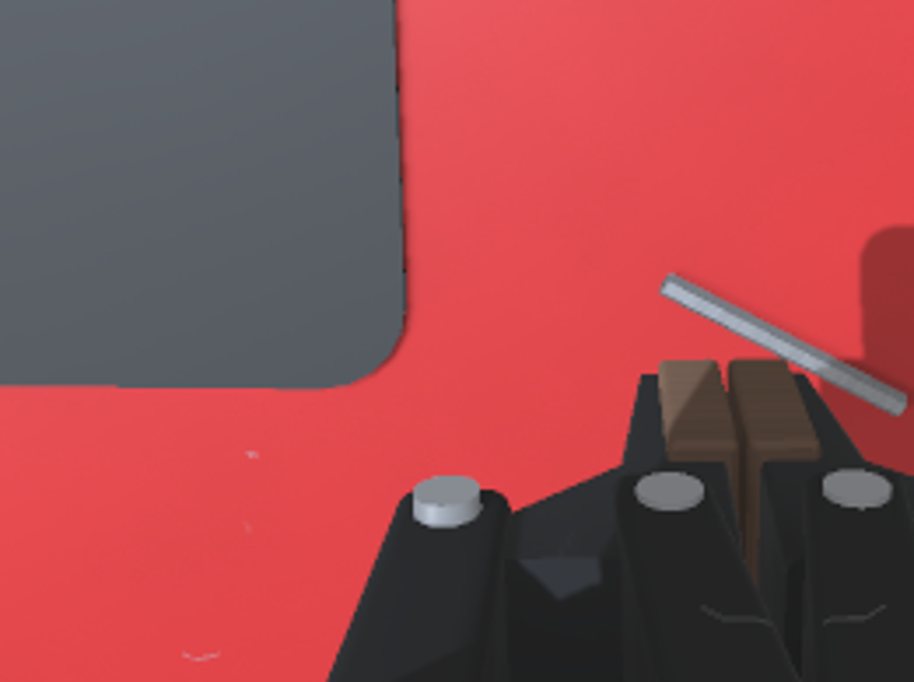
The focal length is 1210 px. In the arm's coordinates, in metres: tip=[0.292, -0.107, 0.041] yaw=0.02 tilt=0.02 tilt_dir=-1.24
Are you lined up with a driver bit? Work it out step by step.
Driver bit: at (782, 344)
Where the gripper would land: (666, 212)
Error right in the picture ~ 0.020 m
Error up in the picture ~ -0.022 m
Picture right, in the arm's axes = (cos(yaw), sin(yaw)) = (cos(0.02), sin(0.02)) = (1.000, 0.020)
Picture up, in the arm's axes = (-sin(yaw), cos(yaw)) = (-0.020, 1.000)
Move = error right * picture right + error up * picture up = 0.020 * (1.000, 0.020) + (-0.022) * (-0.020, 1.000) = (0.020, -0.022) m
Target = tip + move = (0.292, -0.107) + (0.020, -0.022) = (0.312, -0.129) m
Length of the move = sqrt(0.020**2 + (-0.022)**2) = 0.030 m
Lined up (within 0.02 m)? 0.030 >= 0.02, so no
